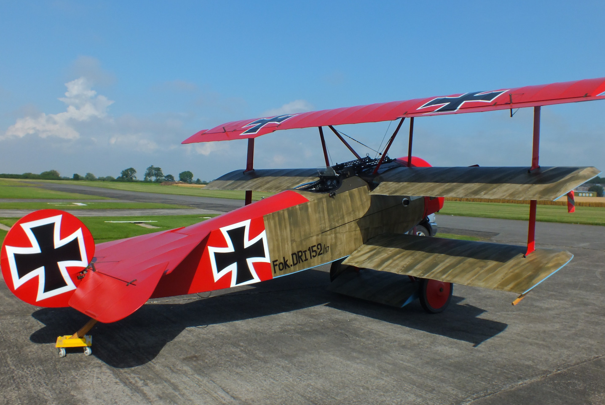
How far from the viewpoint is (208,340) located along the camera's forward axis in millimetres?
6525

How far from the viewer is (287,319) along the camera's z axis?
7.69 meters

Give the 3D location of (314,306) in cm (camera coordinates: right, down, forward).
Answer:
(24, 198, 851)

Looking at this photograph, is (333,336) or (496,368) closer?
(496,368)

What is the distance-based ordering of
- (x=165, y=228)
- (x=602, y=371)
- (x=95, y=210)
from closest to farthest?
(x=602, y=371)
(x=165, y=228)
(x=95, y=210)

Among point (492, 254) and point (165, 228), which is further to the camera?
point (165, 228)

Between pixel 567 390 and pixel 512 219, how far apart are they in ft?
79.1

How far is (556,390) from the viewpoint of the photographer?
16.7 feet

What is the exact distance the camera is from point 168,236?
704 centimetres

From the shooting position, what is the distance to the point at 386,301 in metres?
8.30

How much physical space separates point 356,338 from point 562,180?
382 centimetres

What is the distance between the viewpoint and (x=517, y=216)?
29183 mm

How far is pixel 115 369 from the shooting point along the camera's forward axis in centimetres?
544

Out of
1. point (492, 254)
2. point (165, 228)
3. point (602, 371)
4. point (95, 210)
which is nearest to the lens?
point (602, 371)

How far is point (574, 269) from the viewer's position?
480 inches

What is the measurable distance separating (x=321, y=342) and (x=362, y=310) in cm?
192

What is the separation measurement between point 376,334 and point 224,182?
252 inches

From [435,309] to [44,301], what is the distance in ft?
20.3

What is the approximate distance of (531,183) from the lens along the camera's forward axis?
21.9ft

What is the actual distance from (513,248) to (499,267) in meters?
1.09

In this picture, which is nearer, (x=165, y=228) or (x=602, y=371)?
(x=602, y=371)

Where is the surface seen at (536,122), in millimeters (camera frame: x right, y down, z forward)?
(3765, -1274, 7020)

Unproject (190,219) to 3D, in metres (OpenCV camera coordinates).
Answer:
(-5.70, 0.87, 22.84)
